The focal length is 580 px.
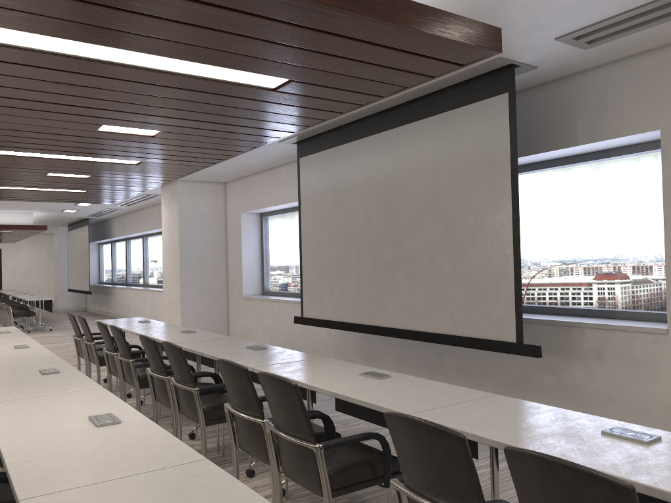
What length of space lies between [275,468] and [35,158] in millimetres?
3907

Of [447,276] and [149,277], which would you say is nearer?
[447,276]

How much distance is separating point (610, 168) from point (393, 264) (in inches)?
81.7

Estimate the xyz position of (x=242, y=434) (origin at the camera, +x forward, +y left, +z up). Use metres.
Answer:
(3.25, 0.52, -1.02)

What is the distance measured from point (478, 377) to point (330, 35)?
3.95 m

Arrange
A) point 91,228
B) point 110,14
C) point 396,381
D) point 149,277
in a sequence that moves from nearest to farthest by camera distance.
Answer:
point 110,14 < point 396,381 < point 149,277 < point 91,228

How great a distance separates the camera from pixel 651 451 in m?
1.97

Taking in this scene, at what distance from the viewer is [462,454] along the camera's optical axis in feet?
5.82

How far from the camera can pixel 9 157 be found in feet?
17.1

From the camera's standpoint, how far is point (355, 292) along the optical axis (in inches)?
242

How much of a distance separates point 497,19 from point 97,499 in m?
3.35

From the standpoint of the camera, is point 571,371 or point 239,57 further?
point 571,371

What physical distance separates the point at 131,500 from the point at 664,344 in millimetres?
3845

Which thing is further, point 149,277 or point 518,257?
point 149,277

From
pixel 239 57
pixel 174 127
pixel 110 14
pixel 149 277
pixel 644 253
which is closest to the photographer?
pixel 110 14

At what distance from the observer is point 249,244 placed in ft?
32.8

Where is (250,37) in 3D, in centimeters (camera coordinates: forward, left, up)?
(262, 38, 96)

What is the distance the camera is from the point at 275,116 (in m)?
4.00

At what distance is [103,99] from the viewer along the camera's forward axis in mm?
3522

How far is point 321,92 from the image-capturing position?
11.4ft

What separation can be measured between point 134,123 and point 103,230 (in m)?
15.1

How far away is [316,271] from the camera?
6.78 meters

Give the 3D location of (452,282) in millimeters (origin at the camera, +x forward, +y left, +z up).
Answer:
(4996, -1000, -265)
